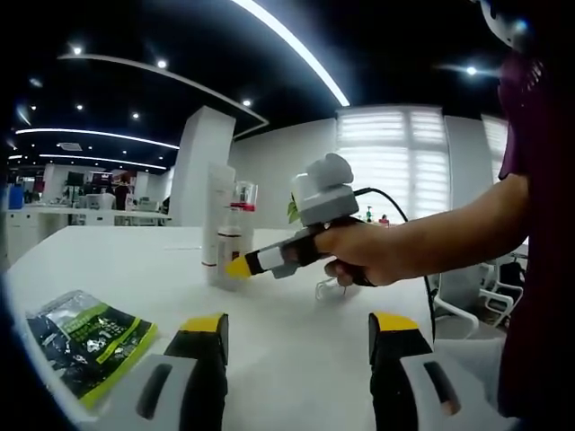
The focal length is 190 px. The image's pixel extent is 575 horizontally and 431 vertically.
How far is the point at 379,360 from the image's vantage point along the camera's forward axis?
63 millimetres

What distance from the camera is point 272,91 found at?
93.69 inches

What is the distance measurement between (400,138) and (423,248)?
2734 millimetres

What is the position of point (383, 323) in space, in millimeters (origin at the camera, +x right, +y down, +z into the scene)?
(49, 54, 88)

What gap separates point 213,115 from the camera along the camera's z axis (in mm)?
2594

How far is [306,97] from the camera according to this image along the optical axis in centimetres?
250.4

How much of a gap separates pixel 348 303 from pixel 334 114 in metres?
3.129

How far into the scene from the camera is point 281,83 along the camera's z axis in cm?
218.7

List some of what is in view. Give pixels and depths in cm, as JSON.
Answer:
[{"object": "tabletop", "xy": [296, 358], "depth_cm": 12.8}]

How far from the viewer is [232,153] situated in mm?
3891

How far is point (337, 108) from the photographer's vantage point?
2.627m

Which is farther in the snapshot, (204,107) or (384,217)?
(204,107)

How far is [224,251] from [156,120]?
444.9 centimetres

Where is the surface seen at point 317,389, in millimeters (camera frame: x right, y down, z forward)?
(15, 109, 93)

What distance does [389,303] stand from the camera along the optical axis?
9.64 inches

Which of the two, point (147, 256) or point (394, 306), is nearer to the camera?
point (394, 306)

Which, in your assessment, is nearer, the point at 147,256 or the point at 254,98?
the point at 147,256

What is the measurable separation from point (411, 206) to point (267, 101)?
9.011 ft
